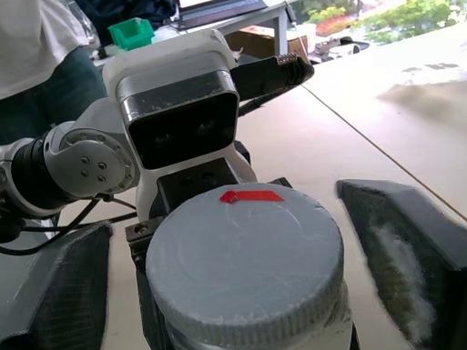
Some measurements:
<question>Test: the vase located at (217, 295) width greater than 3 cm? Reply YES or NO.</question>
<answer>Not in frame</answer>
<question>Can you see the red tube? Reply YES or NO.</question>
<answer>NO</answer>
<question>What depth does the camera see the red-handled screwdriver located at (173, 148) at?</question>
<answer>Not in frame</answer>
